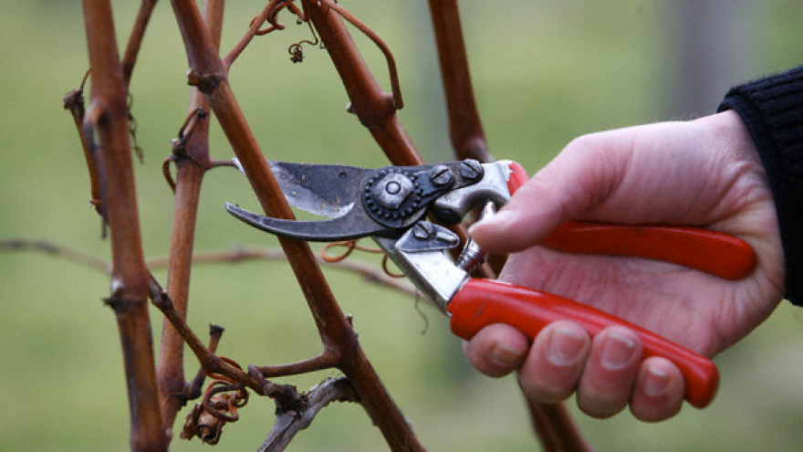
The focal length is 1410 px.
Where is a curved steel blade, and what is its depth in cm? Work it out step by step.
Position in the image: (314, 228)
Opposite edges: (226, 208), (400, 232)
Span in pixels = sqrt((400 - 226)^2 + (232 - 208)^2) = 176 px
Real span: about 6.7 cm
Depth = focal length * real span / span in pixels = 1410 * 6.7 / 176 = 53.7 cm
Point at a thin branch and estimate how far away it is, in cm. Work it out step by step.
Position in the image: (212, 257)
Opposite edges: (0, 246), (412, 286)
Span in pixels = sqrt((412 - 0)^2 + (286 - 246)^2) = 414 px
Real span: about 20.4 cm
Depth = focal length * real span / span in pixels = 1410 * 20.4 / 414 = 69.5 cm
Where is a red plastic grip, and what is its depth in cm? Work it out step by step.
Position in the image: (552, 309)
Opposite edges: (457, 292), (718, 373)
Span in pixels = sqrt((718 - 457)^2 + (373 - 292)^2) = 273 px
Real span: about 10.6 cm
Depth = focal length * real span / span in pixels = 1410 * 10.6 / 273 = 54.7 cm
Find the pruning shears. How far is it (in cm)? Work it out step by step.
Position in the image: (453, 280)
Opposite edges: (226, 204), (748, 273)
Span in pixels = sqrt((748 - 226)^2 + (273 - 204)^2) = 527 px
Real span: about 21.2 cm
Depth = focal length * real span / span in pixels = 1410 * 21.2 / 527 = 56.7 cm
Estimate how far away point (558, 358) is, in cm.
53.8
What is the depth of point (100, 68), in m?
0.42
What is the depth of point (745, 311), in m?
0.61
